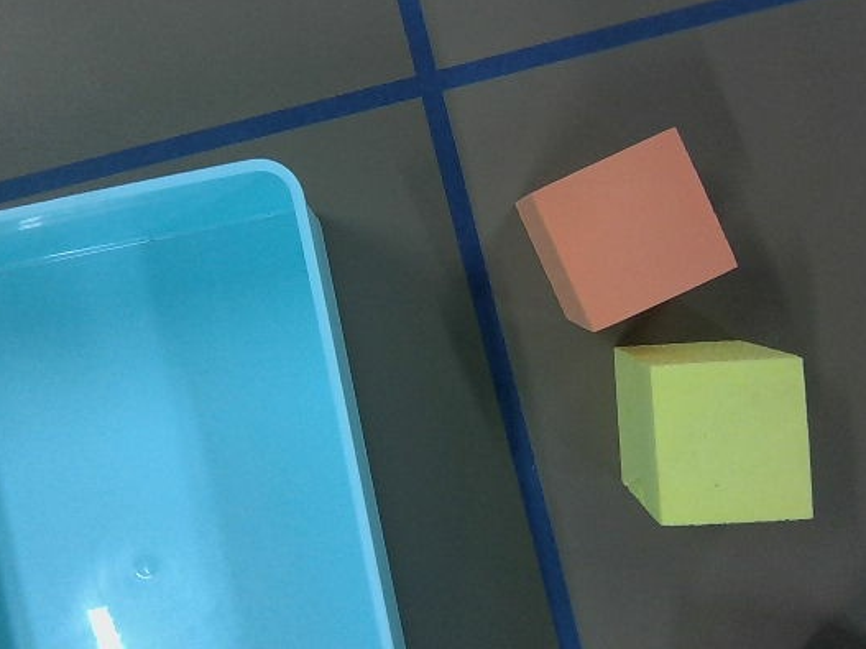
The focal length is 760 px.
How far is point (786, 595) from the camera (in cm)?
36.5
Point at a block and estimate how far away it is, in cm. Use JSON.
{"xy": [710, 411], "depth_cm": 30.3}
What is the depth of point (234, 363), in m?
0.365
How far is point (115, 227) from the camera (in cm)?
31.8
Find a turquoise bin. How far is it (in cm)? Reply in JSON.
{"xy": [125, 451], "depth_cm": 36.6}
